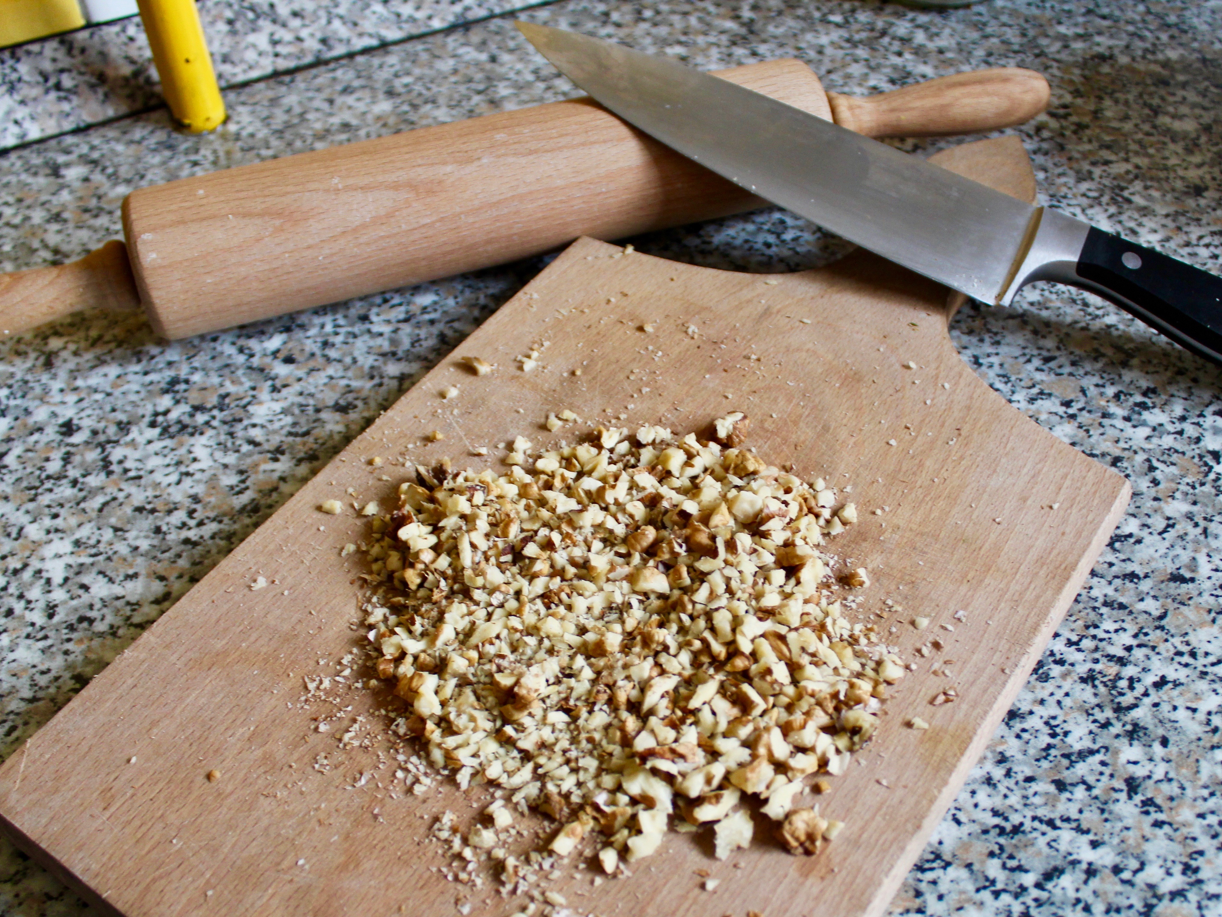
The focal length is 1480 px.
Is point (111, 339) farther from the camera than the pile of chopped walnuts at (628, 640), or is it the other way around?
Looks like point (111, 339).
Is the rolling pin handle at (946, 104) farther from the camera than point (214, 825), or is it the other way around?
Looks like the rolling pin handle at (946, 104).
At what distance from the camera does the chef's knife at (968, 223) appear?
Depth: 487 mm.
